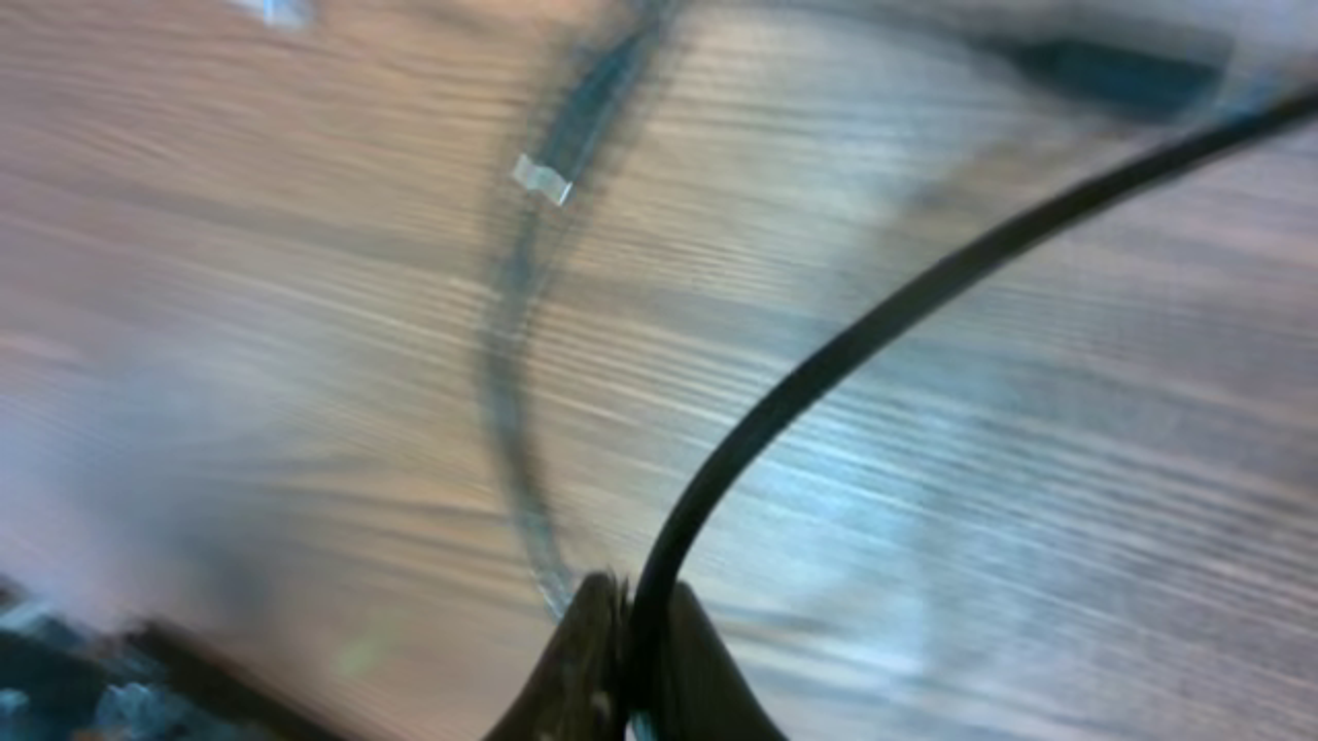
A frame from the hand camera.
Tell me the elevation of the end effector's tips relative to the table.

87 millimetres

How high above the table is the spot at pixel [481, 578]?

0 millimetres

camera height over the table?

151 millimetres

